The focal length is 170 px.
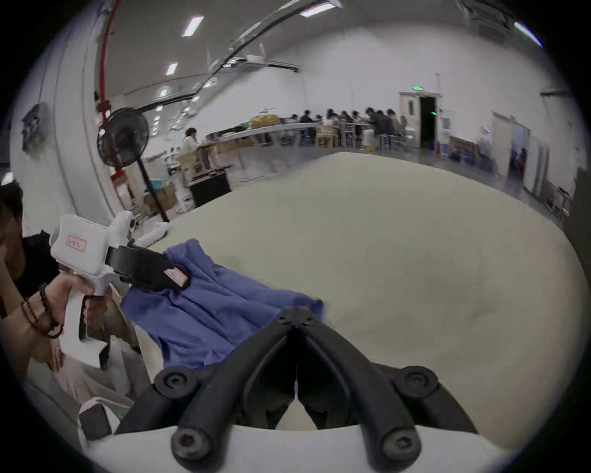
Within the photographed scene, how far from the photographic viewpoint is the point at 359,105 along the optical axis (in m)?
5.481

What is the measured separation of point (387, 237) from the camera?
0.354m

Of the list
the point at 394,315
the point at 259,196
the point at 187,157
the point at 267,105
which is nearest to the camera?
the point at 394,315

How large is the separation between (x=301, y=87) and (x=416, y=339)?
9663mm

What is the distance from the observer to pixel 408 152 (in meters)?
4.227

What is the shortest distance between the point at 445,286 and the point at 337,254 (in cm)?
21.7

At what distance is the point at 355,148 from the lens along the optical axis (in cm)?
451.8

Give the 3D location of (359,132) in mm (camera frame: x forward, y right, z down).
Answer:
(4297, 1864, -3017)

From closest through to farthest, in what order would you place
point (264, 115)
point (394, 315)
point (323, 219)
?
point (394, 315)
point (323, 219)
point (264, 115)

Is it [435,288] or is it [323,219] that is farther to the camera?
[323,219]

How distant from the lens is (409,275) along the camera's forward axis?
26.1 centimetres

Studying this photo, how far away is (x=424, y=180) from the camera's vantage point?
2.117ft

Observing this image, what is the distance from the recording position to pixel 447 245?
297 millimetres

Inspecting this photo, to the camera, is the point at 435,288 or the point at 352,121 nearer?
the point at 435,288

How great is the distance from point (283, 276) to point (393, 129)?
17.718 feet

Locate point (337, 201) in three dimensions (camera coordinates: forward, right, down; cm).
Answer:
(52.3, 13.0, -10.8)

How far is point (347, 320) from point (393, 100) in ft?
24.967

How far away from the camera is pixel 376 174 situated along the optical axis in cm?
73.1

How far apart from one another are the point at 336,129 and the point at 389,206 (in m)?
5.322

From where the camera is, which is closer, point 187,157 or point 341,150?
point 187,157

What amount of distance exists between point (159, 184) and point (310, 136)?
4845 millimetres

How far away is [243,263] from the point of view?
0.343m

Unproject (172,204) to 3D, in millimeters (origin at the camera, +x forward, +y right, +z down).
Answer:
(2131, -1792, -480)
